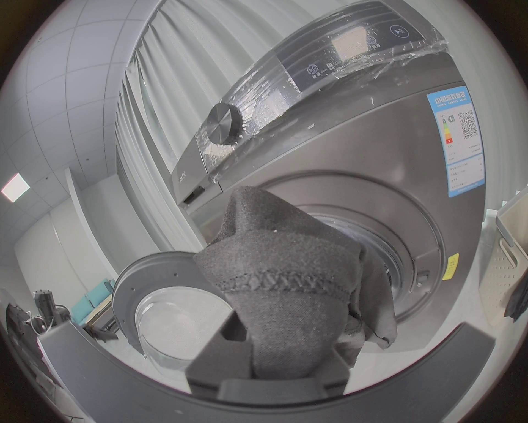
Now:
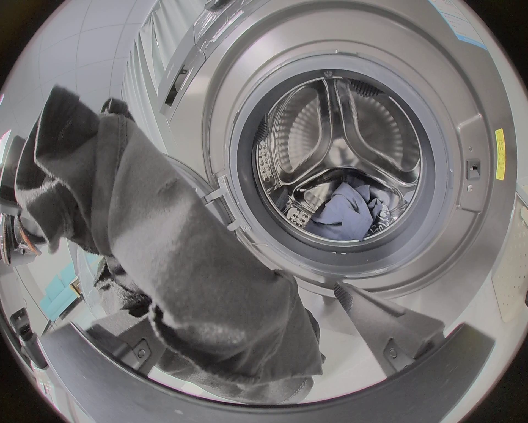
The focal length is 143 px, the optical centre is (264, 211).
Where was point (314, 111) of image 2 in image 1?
hidden
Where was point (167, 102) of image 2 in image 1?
[186, 201]
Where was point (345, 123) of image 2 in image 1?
hidden
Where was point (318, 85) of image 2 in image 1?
hidden
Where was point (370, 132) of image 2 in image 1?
hidden
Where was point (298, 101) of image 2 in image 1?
hidden
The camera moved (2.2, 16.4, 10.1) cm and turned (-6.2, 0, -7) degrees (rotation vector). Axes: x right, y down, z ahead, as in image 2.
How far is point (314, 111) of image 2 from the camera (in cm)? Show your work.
Same point in image 1: hidden, so can't triangulate
Depth ≈ 37.0 cm
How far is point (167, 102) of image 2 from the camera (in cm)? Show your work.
Same point in image 1: (186, 201)
Lens distortion: too large to triangulate
Depth ≈ 23.9 cm
